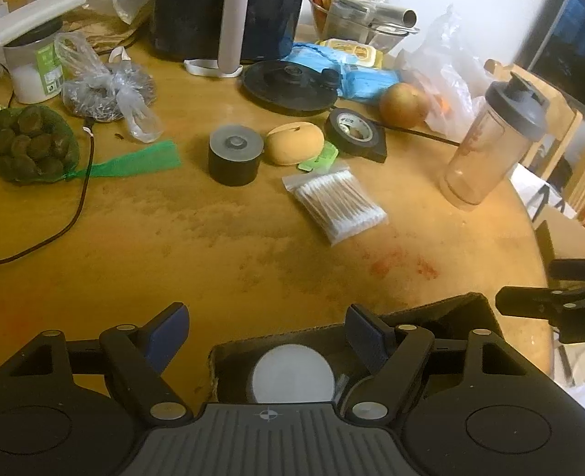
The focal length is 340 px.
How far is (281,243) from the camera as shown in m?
0.310

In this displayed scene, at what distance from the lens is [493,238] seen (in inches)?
15.32

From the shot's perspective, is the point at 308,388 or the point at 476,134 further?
the point at 476,134

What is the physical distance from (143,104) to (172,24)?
0.542 feet

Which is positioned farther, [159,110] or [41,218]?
[159,110]

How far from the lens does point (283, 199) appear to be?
34.2 cm

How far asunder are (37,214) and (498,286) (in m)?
0.505

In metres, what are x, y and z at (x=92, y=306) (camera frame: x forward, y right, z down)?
(0.231, -0.157, 0.057)

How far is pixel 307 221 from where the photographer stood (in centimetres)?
33.2

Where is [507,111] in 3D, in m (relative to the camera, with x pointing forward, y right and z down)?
(0.288, 0.233, -0.129)

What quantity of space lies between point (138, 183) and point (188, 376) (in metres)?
0.195

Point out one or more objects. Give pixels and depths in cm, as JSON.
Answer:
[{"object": "counter", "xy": [179, 246], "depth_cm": 28.2}, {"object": "swab bag", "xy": [334, 205], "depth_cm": 32.6}, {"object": "box", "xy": [468, 308], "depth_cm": 24.6}]

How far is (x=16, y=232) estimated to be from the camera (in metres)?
0.242

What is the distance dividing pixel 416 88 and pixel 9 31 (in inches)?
21.94

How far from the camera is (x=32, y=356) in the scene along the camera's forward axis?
0.067m

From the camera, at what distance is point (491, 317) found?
228 millimetres

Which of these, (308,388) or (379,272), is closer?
(308,388)

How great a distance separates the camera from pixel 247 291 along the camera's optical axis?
0.903 ft
